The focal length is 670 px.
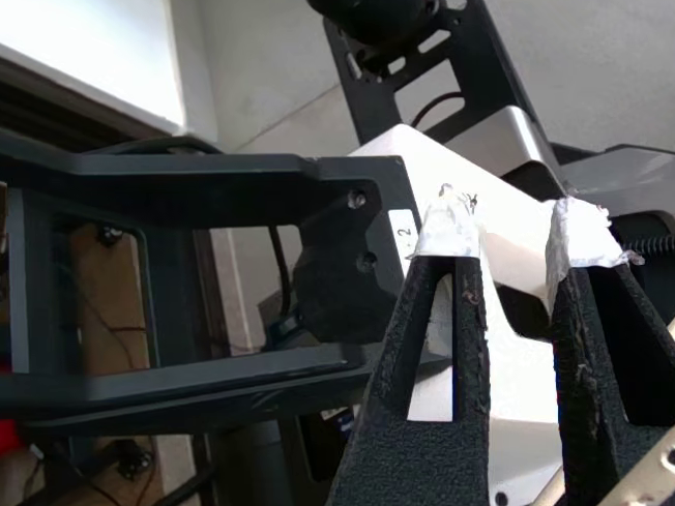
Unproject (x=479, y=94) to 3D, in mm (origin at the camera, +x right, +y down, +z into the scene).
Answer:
(115, -128, 529)

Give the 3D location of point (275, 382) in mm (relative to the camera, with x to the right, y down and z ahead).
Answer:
(-18, 41, 223)

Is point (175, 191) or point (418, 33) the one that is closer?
point (175, 191)

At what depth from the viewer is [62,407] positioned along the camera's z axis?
0.198m

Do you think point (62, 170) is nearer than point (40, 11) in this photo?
Yes

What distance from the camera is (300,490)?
53.0 cm

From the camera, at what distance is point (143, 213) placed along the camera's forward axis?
25.7 centimetres

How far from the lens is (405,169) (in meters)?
0.276

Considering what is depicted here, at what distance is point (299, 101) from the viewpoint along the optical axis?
54.11 inches

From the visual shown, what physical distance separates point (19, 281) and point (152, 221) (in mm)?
60

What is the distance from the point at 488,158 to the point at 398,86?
142 millimetres

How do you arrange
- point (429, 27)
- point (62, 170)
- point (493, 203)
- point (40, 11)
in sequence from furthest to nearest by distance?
point (40, 11), point (429, 27), point (493, 203), point (62, 170)

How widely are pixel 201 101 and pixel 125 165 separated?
4.258 ft

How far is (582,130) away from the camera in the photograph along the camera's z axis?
3.184ft

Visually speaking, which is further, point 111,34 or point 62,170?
point 111,34

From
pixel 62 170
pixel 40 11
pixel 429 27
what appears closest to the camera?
pixel 62 170

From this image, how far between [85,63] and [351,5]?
88.0 cm

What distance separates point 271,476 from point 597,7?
0.826 m

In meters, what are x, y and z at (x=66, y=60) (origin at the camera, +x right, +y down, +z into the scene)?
(-0.453, -0.330, 1.239)

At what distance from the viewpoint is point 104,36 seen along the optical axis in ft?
4.397

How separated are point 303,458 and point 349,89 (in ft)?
1.052

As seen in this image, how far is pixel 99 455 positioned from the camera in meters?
1.275

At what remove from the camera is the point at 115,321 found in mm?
1417
